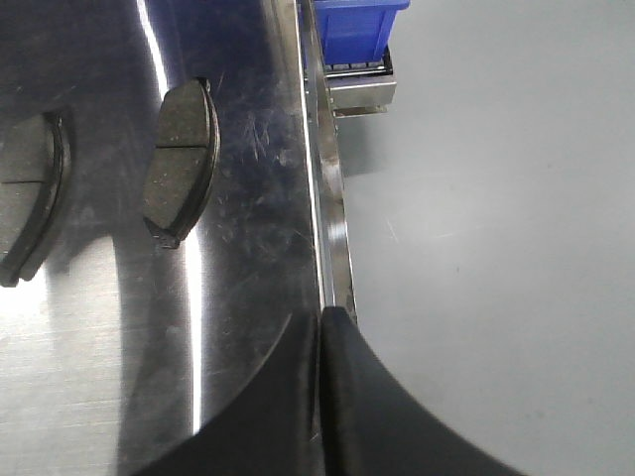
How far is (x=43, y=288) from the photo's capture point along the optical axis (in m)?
0.28

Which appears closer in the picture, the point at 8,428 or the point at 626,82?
the point at 8,428

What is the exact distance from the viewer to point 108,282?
27.7 cm

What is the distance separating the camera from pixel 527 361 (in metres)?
0.90

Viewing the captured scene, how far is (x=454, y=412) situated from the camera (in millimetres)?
913

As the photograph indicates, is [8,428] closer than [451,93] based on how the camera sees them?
Yes

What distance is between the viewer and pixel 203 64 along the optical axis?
1.044ft

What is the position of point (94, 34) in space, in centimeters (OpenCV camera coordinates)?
(-15.4, -13.2, 34.1)

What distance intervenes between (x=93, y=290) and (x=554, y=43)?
130.1 cm

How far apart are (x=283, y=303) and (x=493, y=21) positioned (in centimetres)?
124.6

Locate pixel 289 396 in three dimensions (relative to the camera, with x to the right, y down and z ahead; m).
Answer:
(-0.004, 0.027, 0.076)

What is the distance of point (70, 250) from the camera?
28.6 centimetres

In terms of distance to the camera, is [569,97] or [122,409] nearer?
[122,409]

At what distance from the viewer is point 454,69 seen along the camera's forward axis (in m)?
1.22

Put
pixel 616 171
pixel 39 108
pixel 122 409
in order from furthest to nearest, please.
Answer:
pixel 616 171, pixel 39 108, pixel 122 409

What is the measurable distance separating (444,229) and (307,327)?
3.189 feet

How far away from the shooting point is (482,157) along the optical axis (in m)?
1.13

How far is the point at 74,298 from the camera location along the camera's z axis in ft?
0.90

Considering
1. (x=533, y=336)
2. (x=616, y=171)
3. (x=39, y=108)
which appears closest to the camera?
(x=39, y=108)

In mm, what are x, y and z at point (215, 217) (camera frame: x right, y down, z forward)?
(-58, -4, 281)

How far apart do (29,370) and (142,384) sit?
6.5cm

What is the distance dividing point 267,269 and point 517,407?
79.7 cm

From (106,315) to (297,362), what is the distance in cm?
21.6
